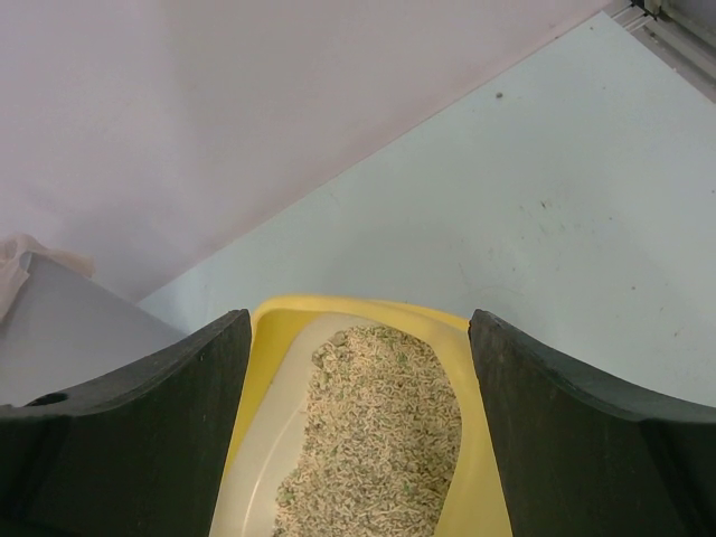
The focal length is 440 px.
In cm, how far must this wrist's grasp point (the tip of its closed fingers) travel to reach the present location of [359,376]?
29.8

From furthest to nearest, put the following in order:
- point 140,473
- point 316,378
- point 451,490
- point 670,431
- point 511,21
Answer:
point 511,21 > point 316,378 > point 451,490 > point 140,473 > point 670,431

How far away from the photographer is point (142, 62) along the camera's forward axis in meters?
0.538

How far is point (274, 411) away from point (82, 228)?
1.729 ft

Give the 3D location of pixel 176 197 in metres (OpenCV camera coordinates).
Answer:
(-0.305, -0.122, 0.711)

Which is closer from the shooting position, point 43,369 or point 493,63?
point 43,369

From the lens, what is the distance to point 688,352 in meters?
0.327

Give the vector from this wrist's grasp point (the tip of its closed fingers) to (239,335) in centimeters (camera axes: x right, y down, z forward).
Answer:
(-3.7, 0.3, -1.4)

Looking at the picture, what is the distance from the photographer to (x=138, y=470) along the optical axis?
7.6 centimetres

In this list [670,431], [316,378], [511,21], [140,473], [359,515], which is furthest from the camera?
[511,21]

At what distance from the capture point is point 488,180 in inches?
20.41

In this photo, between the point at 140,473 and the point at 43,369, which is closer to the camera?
the point at 140,473

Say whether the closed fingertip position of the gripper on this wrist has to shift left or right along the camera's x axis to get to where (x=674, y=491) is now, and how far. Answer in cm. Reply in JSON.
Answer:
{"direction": "right", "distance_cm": 4.2}

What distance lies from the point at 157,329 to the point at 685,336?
2.050ft

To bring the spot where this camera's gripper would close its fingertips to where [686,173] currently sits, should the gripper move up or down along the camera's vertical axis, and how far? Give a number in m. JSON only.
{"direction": "up", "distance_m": 0.106}

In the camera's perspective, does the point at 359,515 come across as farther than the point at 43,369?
No

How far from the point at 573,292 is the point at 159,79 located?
0.550m

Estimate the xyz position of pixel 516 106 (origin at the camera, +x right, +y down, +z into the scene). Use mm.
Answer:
(194, -210, 552)

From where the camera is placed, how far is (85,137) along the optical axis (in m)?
0.607

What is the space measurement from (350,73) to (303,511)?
527 mm

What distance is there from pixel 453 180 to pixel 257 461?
1.293ft

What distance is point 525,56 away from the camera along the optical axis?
0.590 metres

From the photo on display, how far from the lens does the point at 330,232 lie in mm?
637

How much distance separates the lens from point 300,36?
21.24 inches

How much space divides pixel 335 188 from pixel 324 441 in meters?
0.386

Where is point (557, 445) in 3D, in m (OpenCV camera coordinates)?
(0.038, 0.034, 0.084)

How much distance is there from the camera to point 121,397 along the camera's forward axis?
7.5 cm
